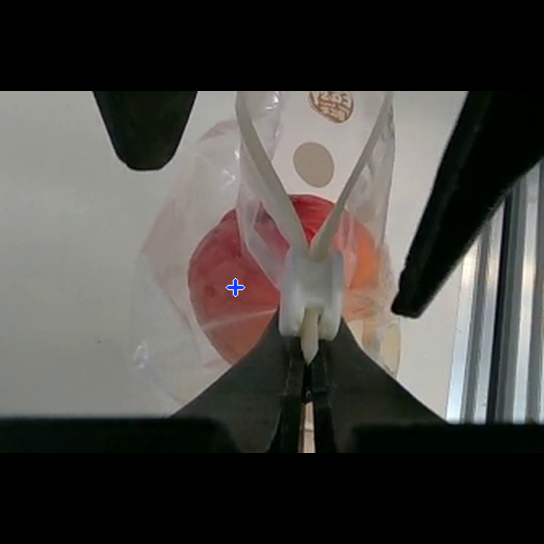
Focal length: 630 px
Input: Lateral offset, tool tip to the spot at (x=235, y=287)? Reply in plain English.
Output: It's 2.4 cm left.
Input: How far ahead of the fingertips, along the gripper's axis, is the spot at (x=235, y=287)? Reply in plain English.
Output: Around 2.9 cm to go.
